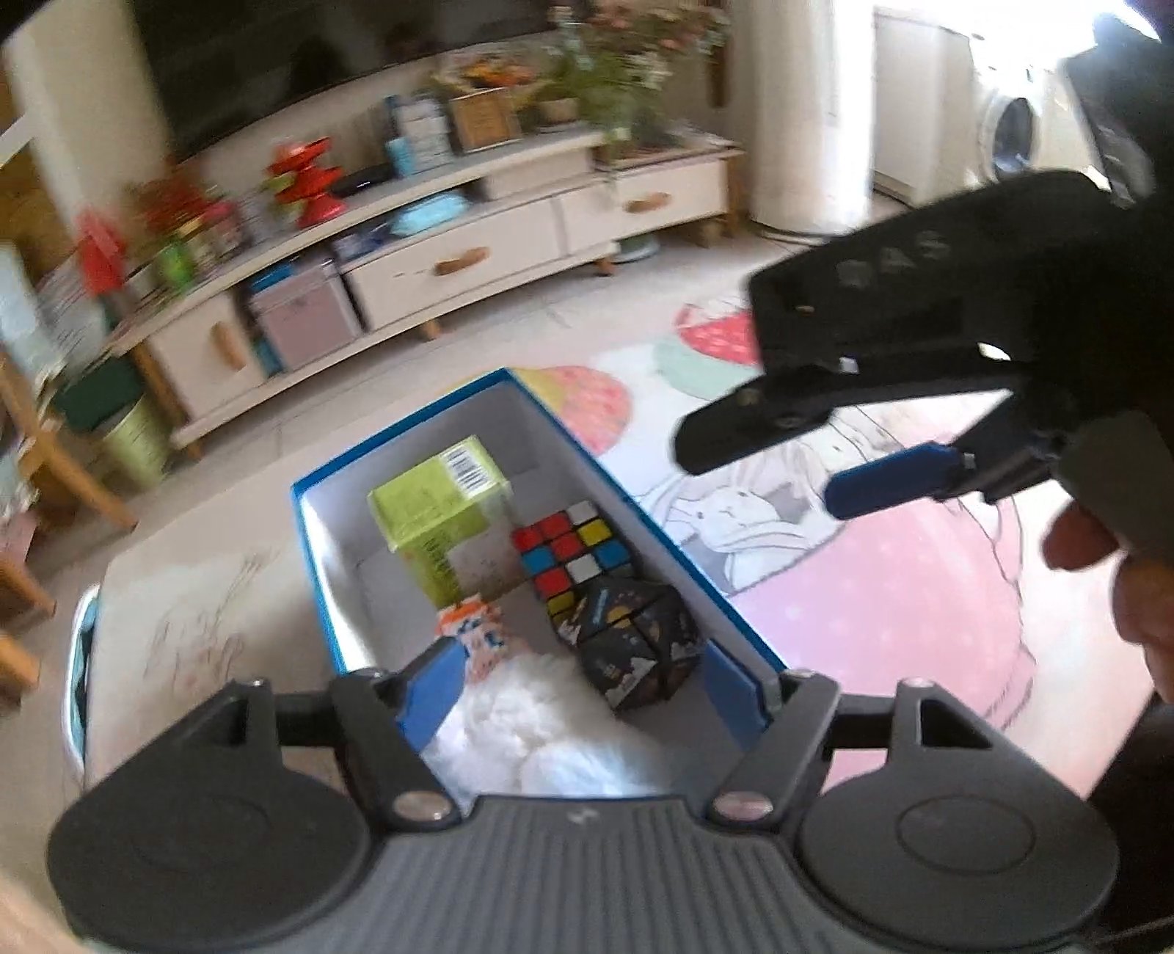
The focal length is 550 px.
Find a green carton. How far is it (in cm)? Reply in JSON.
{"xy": [446, 514], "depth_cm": 32.6}
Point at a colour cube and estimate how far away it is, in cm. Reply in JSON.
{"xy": [572, 548], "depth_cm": 33.7}
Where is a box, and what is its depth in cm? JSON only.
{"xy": [376, 617], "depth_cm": 37.3}
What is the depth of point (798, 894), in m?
0.04
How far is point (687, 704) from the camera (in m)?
0.31
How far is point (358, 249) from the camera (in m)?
1.16
